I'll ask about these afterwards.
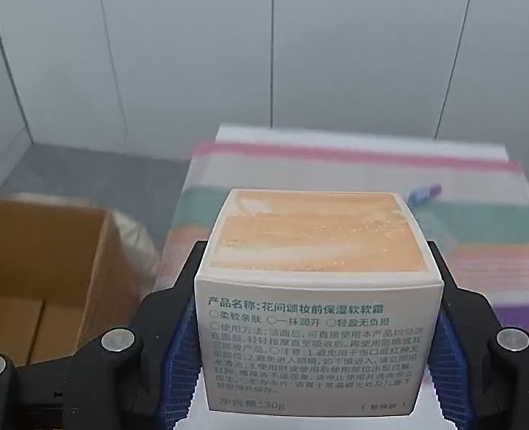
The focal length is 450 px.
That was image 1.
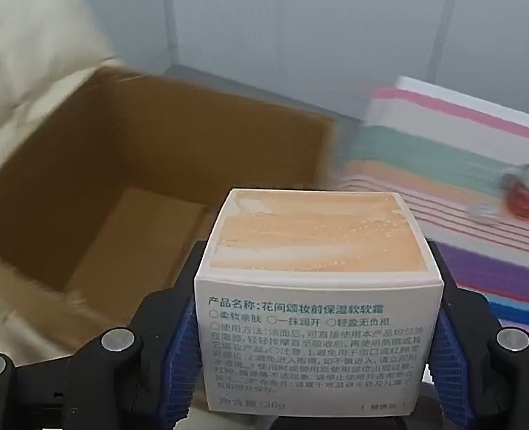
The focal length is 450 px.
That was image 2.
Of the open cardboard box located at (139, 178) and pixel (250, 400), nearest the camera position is pixel (250, 400).
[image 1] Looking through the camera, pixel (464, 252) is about 607 mm away.
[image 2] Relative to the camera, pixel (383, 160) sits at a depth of 643 mm.
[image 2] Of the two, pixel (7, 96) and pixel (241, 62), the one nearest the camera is pixel (7, 96).
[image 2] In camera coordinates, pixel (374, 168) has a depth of 634 mm.
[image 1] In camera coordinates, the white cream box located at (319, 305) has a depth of 92 mm.
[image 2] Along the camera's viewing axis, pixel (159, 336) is 86 mm out.
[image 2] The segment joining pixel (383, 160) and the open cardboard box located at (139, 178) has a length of 355 mm.
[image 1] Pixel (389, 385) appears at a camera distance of 99 mm.
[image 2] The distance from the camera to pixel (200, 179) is 585 mm.
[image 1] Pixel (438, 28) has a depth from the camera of 941 mm.
